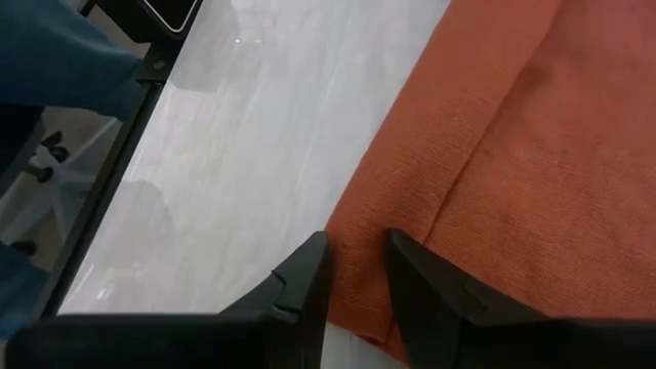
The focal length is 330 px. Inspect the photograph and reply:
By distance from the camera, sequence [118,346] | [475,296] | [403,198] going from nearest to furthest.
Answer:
[118,346]
[475,296]
[403,198]

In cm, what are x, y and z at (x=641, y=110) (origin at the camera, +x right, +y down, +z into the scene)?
(11.5, -2.8, 12.1)

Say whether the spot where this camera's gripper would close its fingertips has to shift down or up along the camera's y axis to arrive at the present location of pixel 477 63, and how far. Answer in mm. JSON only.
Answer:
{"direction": "up", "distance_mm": 65}

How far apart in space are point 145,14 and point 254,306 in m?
0.18

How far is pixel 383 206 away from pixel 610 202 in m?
0.08

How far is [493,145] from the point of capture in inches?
4.88

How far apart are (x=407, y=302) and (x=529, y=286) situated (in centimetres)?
4.9

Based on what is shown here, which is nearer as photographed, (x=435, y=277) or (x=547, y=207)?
(x=435, y=277)

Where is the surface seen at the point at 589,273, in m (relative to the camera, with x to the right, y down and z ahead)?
(0.083, 0.027, 0.105)

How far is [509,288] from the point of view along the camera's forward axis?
0.11 meters

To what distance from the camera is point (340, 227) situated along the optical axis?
0.11 meters

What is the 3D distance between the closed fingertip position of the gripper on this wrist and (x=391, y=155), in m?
0.03

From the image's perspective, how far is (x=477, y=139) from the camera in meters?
0.12

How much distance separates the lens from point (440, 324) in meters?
0.07

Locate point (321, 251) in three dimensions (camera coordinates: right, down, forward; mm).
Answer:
(-2, 17, 88)

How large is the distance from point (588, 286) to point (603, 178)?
3.8cm

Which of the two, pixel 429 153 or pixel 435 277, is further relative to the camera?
pixel 429 153

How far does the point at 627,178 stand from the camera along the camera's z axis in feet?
0.37

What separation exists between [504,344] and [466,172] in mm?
82

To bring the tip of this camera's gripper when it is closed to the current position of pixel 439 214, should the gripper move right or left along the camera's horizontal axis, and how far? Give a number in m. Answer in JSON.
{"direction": "right", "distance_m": 0.028}

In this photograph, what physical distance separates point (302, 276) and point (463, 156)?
0.252ft

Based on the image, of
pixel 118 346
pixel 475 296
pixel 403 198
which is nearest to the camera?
pixel 118 346

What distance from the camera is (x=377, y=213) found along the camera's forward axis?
4.27 inches

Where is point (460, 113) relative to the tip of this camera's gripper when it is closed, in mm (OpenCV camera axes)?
(37, -45, 11)

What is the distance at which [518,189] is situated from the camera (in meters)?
0.12

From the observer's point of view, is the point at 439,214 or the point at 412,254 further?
the point at 439,214

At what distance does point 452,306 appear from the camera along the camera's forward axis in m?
0.06
